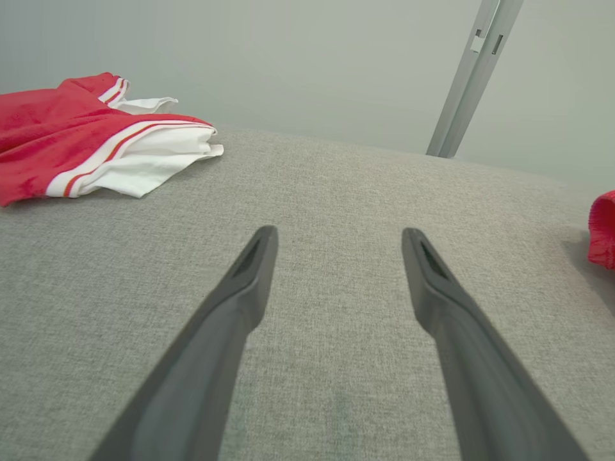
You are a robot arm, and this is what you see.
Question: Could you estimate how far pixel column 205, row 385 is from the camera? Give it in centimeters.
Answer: Approximately 6.3 cm.

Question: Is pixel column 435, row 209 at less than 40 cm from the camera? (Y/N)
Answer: Y.

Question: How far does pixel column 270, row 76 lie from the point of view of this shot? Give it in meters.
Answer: Approximately 0.613 m.

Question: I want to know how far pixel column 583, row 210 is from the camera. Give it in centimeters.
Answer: Approximately 32.6 cm.

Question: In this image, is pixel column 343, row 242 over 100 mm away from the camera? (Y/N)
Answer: Y.

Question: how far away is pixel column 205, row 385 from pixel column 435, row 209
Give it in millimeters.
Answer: Approximately 263 mm.

